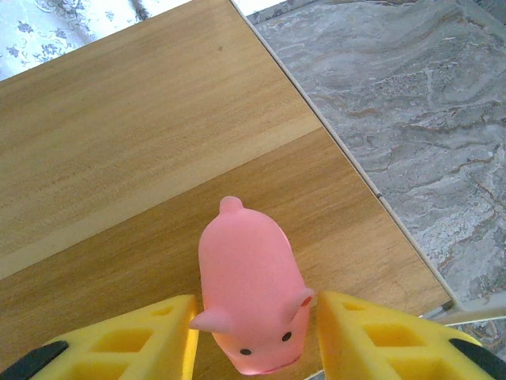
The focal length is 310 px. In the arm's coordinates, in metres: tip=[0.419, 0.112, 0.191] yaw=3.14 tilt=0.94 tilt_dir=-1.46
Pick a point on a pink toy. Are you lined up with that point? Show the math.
Pink toy: pixel (255, 293)
Spot straight below the gripper: (257, 307)
Gap right in the image ~ 0.004 m
Gap up in the image ~ 0.000 m
Image right, in the arm's axes = (cos(yaw), sin(yaw)) = (cos(3.14), sin(3.14)) = (-1.000, 0.002)
Image up, in the arm's axes = (-sin(yaw), cos(yaw)) = (-0.002, -1.000)
Move = gap right * image right + gap up * image up = 0.004 * (-1.000, 0.002) + 0.000 * (-0.002, -1.000) = (-0.004, 0.000) m
New position = tip + move = (0.419, 0.112) + (-0.004, 0.000) = (0.415, 0.112) m
Length of the move = sqrt((-0.004)**2 + 0.000**2) = 0.004 m
Lined up (within 0.02 m)? 0.004 < 0.02, so yes
